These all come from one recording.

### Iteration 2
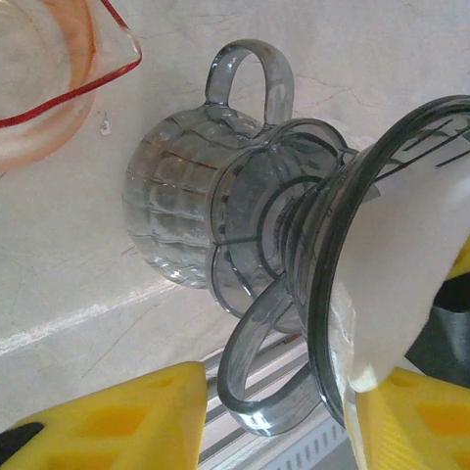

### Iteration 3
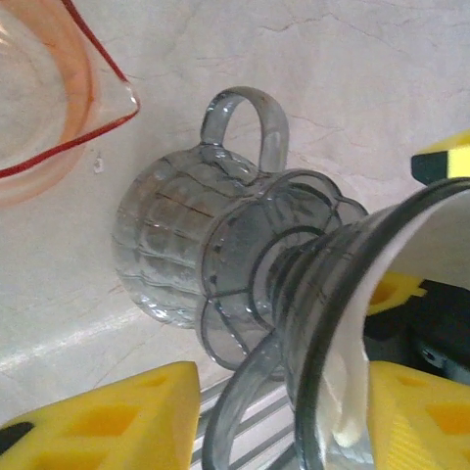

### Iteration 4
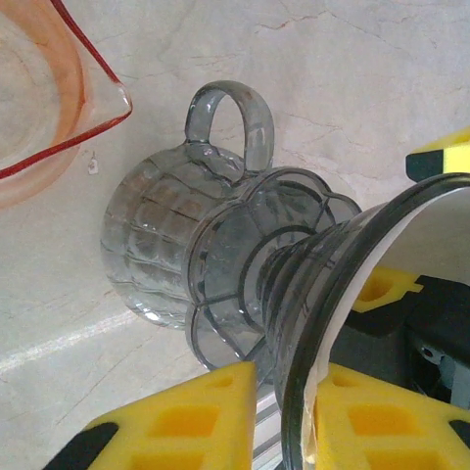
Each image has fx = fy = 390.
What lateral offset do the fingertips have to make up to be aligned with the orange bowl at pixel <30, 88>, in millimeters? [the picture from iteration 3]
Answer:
Left 120 millimetres.

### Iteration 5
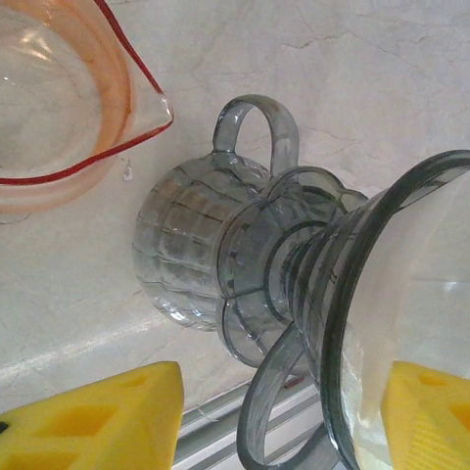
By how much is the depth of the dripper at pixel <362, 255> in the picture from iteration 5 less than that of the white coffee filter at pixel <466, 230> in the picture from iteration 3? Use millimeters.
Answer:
32 millimetres.
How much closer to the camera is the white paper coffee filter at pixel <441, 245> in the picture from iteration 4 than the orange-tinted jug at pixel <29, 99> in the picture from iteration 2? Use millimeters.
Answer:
61 millimetres.
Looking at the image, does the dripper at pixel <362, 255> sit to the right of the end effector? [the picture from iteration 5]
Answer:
Yes.
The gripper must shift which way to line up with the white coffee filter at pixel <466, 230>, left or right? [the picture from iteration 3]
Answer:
Right.
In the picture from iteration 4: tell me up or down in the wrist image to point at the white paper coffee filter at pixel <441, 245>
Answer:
Up.
